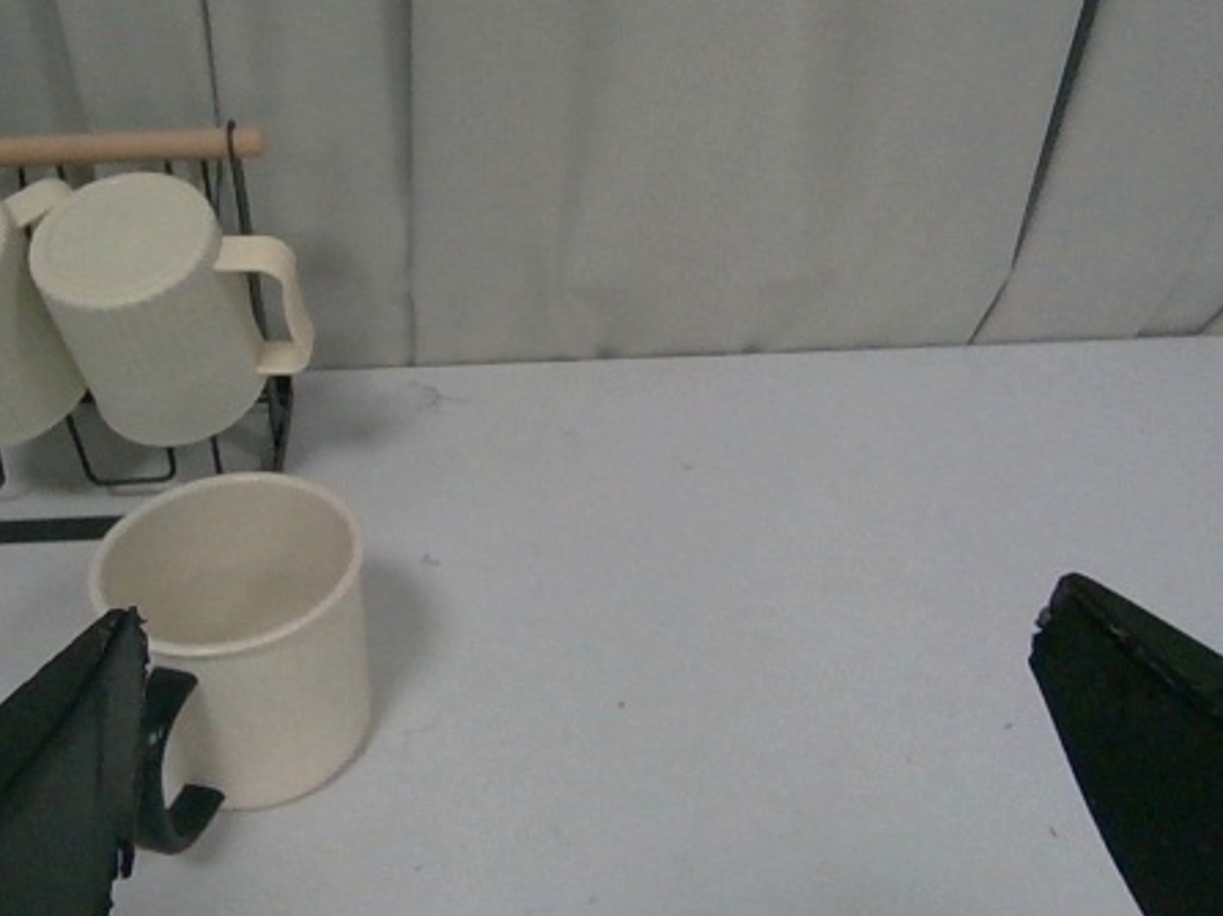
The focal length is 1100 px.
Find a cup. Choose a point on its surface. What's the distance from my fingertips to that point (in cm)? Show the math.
Where the fingertips would meet: pixel (544, 615), depth ~ 10.0 cm
Cup: pixel (234, 569), depth ~ 43.4 cm
Forward = object depth - fingertip depth = 43.4 - 10.0 = 33.4 cm
Right of the fingertips ~ -9.7 cm
Down from the fingertips ~ 5.7 cm
Distance = sqrt(forward**2 + right**2 + down**2) = sqrt(33.4**2 + (-9.7)**2 + 5.7**2) = 35.2 cm
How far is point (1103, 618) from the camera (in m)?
0.090
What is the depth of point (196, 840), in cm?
37.8
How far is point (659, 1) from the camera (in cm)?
52.2
